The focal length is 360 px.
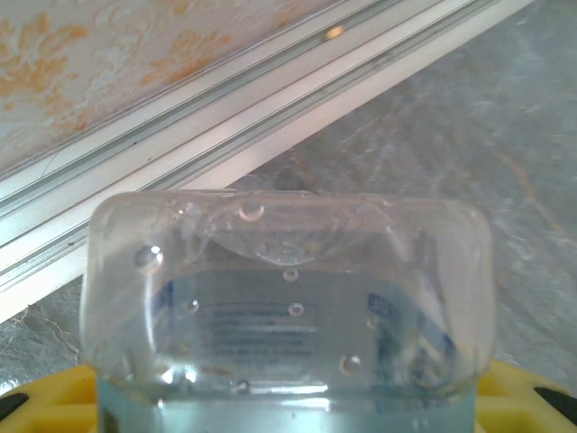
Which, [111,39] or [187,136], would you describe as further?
[187,136]

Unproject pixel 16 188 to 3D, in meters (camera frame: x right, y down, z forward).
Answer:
(-0.147, -0.016, 0.193)

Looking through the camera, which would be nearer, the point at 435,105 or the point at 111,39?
the point at 111,39

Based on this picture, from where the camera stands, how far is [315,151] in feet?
0.612

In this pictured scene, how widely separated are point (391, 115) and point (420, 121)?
0.018m

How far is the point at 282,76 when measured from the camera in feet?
0.706

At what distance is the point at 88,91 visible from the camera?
171 millimetres

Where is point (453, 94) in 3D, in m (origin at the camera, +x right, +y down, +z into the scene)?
(0.099, -0.072, 0.206)

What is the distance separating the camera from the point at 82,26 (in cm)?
13.0

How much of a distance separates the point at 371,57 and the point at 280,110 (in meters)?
0.066

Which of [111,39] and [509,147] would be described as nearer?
[111,39]

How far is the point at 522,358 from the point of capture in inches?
8.11

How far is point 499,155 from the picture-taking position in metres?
0.210

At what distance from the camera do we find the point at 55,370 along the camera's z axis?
157mm

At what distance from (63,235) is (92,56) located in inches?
3.47

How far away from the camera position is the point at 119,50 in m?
0.156

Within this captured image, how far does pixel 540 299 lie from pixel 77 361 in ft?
0.830
